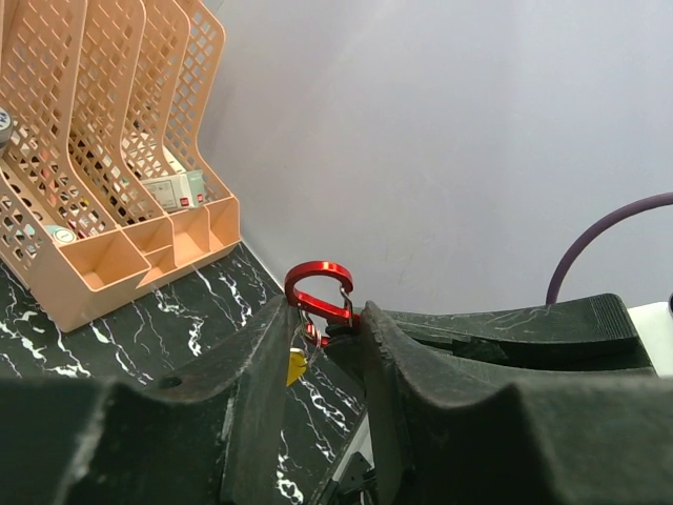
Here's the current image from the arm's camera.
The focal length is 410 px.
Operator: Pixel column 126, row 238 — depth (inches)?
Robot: The camera depth at pixel column 126, row 238 is 19.4 in.
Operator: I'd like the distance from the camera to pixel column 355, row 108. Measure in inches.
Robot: From the lens, pixel column 355, row 108 is about 27.2 in away.
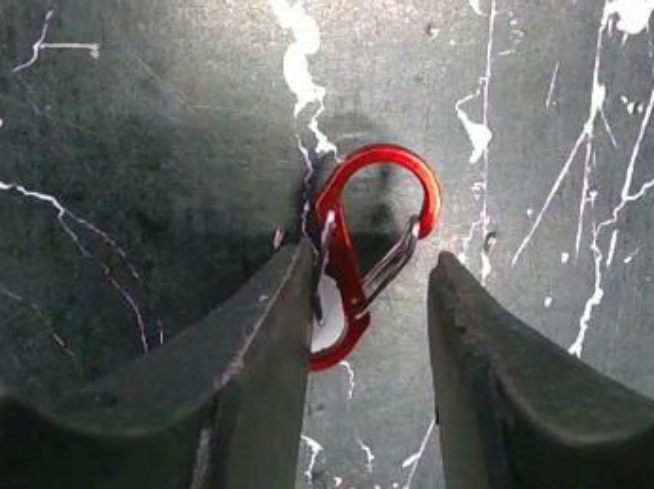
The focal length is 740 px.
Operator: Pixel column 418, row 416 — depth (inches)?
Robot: The camera depth at pixel column 418, row 416 is 6.8 in.
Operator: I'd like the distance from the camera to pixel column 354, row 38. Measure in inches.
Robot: From the lens, pixel column 354, row 38 is about 5.5 in away.
